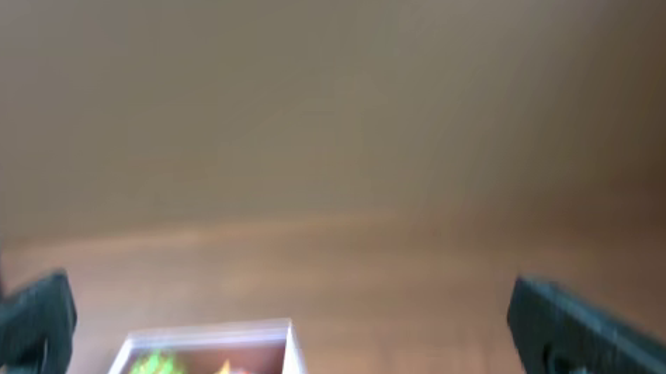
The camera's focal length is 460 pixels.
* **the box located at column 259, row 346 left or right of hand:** Left
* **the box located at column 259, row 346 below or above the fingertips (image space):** Below
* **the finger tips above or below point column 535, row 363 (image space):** Above
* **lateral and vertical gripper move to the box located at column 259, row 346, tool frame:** 49 mm to the left, 343 mm down
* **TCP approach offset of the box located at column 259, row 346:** 273 mm
